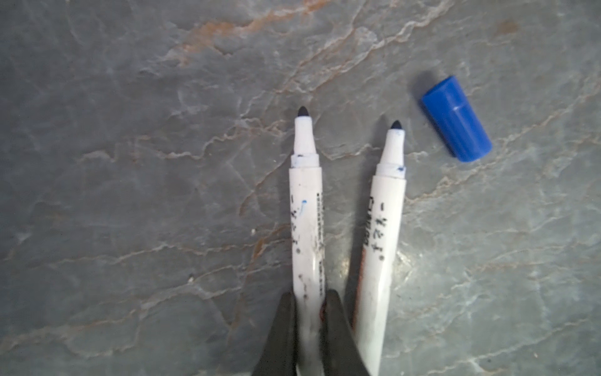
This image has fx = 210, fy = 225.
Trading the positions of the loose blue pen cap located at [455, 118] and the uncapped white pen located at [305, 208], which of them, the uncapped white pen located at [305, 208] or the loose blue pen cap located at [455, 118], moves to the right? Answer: the uncapped white pen
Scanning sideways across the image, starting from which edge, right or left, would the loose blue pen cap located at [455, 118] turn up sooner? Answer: right
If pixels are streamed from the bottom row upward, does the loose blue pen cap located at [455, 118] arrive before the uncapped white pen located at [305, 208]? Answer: no
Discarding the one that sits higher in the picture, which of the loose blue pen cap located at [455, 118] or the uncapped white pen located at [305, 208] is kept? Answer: the uncapped white pen
